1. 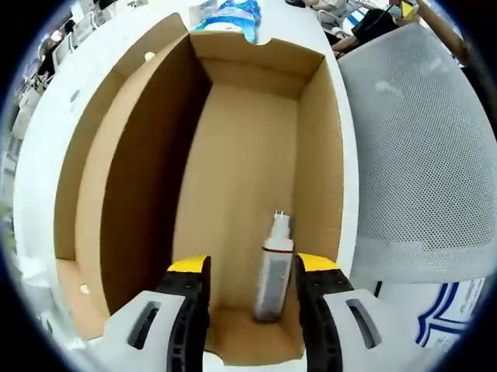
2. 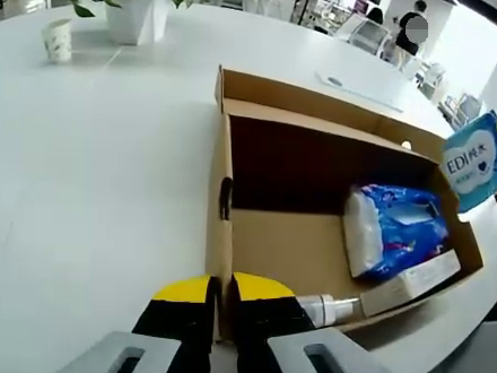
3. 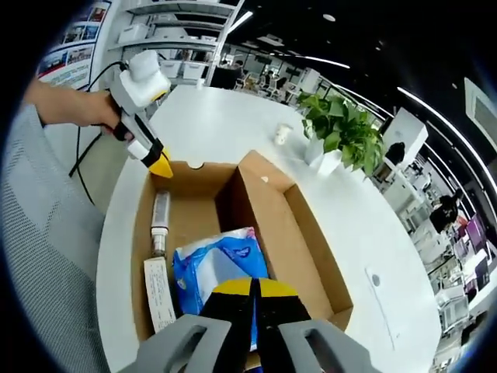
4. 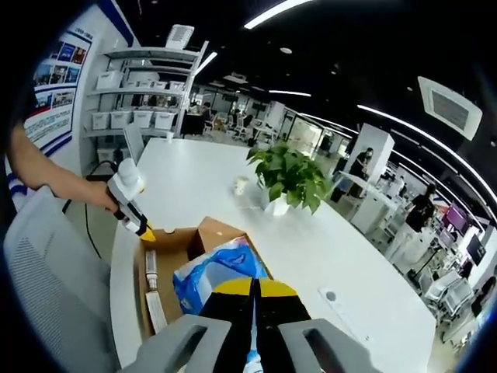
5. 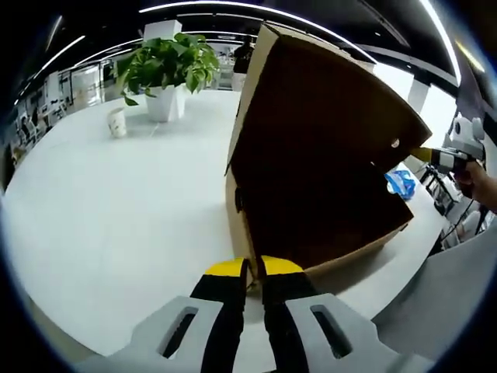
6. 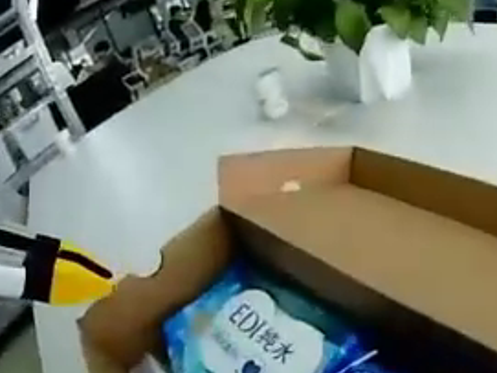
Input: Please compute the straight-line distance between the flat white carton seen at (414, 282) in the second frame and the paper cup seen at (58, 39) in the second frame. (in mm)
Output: 621 mm
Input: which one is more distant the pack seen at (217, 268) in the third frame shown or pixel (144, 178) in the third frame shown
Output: pixel (144, 178) in the third frame shown
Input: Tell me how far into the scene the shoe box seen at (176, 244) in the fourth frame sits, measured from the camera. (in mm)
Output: 388 mm
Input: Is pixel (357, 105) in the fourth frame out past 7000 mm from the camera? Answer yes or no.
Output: no
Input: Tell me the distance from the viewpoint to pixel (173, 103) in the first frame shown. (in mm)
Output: 137 mm
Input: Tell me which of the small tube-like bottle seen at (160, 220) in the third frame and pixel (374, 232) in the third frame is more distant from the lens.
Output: pixel (374, 232) in the third frame
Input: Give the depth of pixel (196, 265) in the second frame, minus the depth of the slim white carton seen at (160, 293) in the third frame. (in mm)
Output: 58 mm
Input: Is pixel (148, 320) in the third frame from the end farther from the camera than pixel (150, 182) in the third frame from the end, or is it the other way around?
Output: pixel (150, 182) in the third frame from the end
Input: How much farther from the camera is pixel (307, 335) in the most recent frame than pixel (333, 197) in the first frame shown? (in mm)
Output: 128 mm
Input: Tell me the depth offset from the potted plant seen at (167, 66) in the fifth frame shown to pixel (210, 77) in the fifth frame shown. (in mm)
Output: 163 mm
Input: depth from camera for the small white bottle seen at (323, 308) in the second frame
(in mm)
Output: 165 mm
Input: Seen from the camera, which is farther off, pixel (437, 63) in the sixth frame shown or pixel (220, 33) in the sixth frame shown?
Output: pixel (220, 33) in the sixth frame shown
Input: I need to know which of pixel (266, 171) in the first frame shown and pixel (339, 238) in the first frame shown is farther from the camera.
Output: pixel (266, 171) in the first frame shown
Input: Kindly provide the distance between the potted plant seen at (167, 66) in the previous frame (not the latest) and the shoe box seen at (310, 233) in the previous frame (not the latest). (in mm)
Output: 504 mm
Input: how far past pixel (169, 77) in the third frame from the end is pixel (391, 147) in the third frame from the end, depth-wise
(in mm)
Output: 1048 mm
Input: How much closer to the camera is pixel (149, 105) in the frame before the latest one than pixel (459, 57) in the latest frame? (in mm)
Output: 265 mm
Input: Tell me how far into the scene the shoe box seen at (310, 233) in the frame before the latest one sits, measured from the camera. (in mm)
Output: 217 mm
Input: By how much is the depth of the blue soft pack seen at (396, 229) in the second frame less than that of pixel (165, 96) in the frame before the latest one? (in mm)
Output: 189 mm
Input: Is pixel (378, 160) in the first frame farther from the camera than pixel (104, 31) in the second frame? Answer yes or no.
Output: no
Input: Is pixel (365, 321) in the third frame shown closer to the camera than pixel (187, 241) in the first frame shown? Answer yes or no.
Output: no
